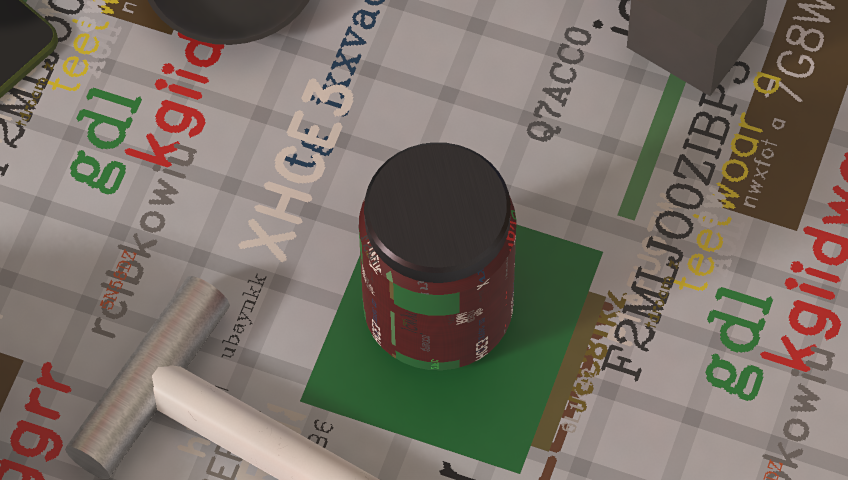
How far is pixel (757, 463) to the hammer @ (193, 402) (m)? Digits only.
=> 0.28
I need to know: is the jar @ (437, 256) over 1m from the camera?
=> yes
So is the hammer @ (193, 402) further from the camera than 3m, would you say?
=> no
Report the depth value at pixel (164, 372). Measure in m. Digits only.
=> 1.65
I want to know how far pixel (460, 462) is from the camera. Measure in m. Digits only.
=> 1.66
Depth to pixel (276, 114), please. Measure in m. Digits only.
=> 1.75
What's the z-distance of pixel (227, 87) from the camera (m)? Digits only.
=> 1.75
